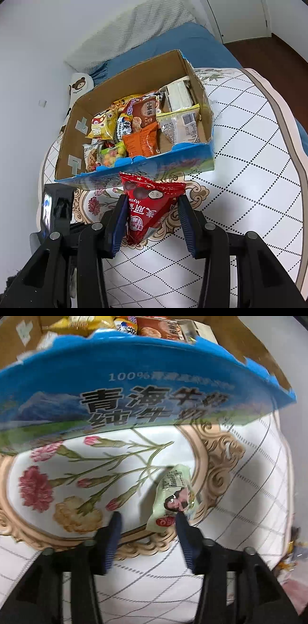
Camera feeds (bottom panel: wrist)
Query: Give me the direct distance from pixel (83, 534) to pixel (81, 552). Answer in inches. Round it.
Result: ~3in
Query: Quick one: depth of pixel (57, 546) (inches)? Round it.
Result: ~4in
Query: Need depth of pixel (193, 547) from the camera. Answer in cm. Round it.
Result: ~7cm
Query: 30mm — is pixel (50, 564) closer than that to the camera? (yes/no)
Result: no
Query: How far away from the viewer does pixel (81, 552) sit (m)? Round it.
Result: ~0.06m
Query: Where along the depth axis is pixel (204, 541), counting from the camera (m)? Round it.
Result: ~0.07m
